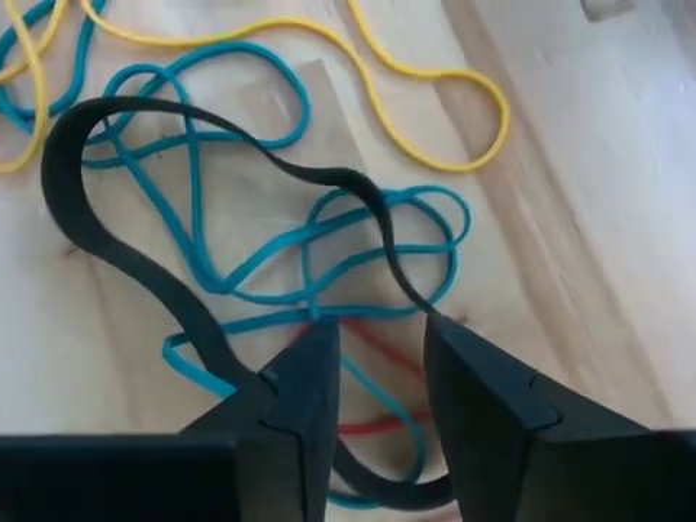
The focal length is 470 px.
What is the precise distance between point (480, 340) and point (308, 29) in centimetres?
11.5

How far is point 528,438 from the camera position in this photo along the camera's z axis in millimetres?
61

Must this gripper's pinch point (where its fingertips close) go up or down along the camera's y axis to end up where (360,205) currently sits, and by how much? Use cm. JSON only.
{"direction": "up", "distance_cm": 3.5}

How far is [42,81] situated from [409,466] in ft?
0.523

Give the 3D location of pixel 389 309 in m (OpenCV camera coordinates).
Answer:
(0.012, 0.015, 0.143)

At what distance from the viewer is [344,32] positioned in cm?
15.2

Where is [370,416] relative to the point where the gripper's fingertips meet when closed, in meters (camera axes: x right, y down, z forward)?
(-0.003, 0.028, 0.031)

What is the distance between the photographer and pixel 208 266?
0.467ft

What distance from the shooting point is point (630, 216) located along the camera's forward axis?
14.9 centimetres

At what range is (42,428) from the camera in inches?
5.39

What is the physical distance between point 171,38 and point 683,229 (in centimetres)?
17.3

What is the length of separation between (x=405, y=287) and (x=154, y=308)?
0.248 ft

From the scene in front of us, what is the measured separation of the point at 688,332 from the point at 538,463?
0.118 metres

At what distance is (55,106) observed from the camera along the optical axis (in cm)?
14.5

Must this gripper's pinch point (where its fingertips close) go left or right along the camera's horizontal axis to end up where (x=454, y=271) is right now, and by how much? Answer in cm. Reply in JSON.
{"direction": "right", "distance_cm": 2.2}

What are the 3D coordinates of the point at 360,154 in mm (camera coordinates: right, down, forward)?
(4, -33, 148)

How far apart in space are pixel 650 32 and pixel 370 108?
9.7cm

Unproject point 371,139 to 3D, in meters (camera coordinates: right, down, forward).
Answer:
(0.007, -0.038, 0.149)

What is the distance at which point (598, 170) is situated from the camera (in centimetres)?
15.0

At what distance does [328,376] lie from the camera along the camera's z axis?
7.9cm

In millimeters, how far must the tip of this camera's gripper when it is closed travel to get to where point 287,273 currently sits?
47

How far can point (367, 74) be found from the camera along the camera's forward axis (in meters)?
0.150
